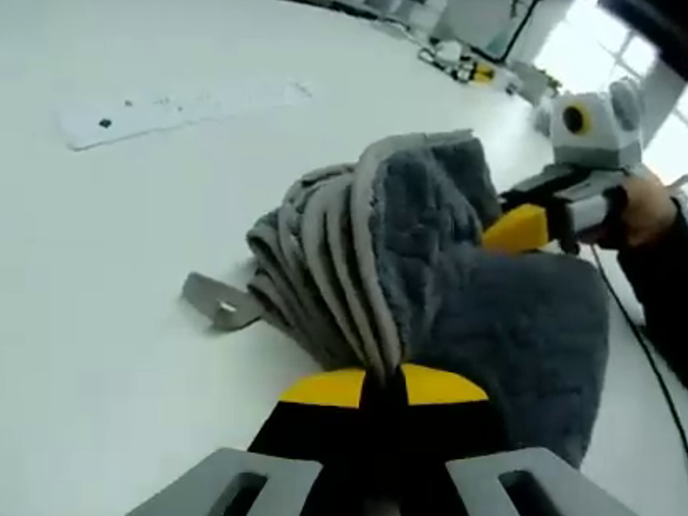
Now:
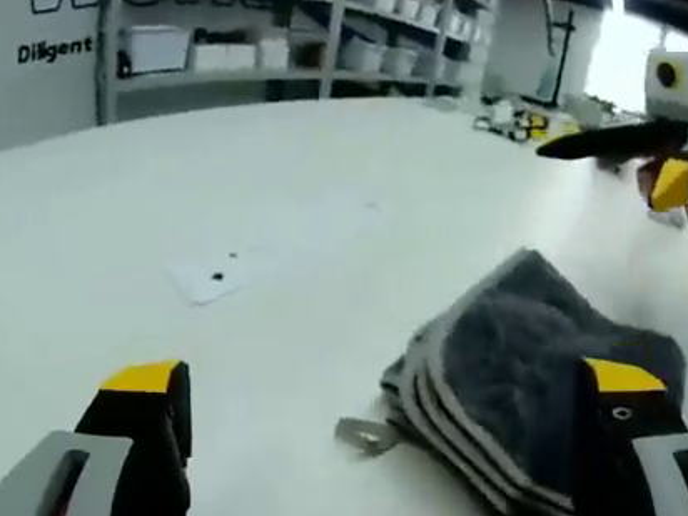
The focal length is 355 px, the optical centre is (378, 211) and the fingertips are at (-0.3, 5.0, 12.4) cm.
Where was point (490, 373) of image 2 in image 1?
[407, 240]
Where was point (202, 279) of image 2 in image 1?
[87, 125]
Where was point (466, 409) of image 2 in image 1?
[377, 267]
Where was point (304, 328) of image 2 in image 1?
[182, 180]
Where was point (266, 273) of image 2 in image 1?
[162, 127]
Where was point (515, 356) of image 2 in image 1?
[436, 234]
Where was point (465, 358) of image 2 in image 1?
[390, 206]
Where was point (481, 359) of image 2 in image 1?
[402, 220]
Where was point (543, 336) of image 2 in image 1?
[462, 231]
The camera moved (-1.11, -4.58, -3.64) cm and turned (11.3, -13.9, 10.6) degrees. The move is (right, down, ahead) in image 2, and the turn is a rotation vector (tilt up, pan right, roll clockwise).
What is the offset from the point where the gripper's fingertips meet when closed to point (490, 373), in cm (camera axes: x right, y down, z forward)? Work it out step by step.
Match in image 1: (407, 240)
Lens distortion: too large to triangulate
Depth ≈ 16.4 cm
Right of the camera ≈ 5.8 cm
Down from the camera ≈ 8.4 cm
Offset = (right, down, depth) − fingertips = (5.8, 8.4, 16.4) − (-0.3, 5.0, 12.4) = (6.1, 3.4, 4.0) cm
Between the fingers? no
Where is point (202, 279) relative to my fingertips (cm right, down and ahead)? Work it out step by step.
Match in image 1: (87, 125)
Lens distortion: too large to triangulate
Depth ≈ 26.8 cm
Right of the camera ≈ -14.7 cm
Down from the camera ≈ 5.8 cm
Offset = (right, down, depth) − fingertips = (-14.7, 5.8, 26.8) − (-0.3, 5.0, 12.4) = (-14.4, 0.8, 14.4) cm
Between the fingers? no
